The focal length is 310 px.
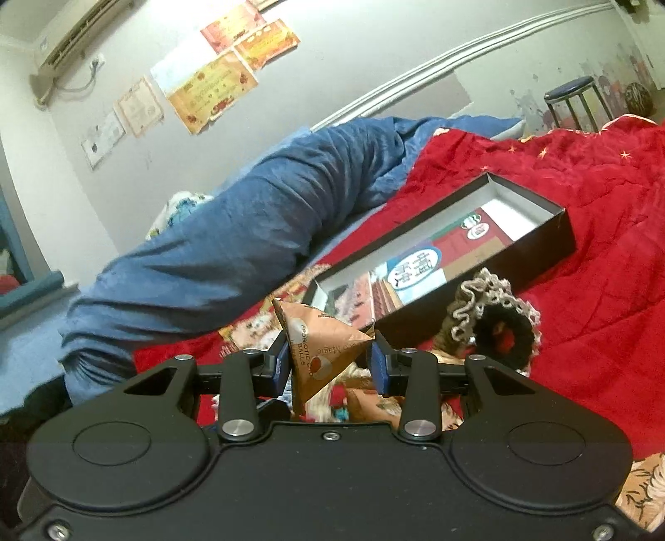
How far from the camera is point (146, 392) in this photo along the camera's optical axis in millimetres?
71

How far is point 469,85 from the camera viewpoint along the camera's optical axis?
1.19 meters

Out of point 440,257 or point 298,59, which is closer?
point 440,257

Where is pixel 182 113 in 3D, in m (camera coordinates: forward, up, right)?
(1.199, 0.690, -0.690)

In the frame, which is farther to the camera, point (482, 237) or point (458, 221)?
point (458, 221)

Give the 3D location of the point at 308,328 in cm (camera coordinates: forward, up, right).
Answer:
(12.6, -2.7, -0.9)

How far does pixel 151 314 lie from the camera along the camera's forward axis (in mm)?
625

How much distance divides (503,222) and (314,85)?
1.17m

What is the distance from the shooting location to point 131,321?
0.60m

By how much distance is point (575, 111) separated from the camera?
1.11 metres

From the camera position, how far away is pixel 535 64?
1141 millimetres

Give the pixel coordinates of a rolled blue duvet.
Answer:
(249, 233)

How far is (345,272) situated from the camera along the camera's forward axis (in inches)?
19.16

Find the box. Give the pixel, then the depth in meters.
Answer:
(553,237), 0.210 meters

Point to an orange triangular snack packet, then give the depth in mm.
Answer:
(318, 354), 124 mm

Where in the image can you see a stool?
[571, 87]

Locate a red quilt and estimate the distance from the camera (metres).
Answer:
(582, 333), 0.142 metres

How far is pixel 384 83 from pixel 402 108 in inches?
5.43

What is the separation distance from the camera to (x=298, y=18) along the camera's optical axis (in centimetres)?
110.7

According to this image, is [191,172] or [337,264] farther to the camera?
[191,172]

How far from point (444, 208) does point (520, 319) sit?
0.960 feet

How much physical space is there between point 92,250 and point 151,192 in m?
0.42
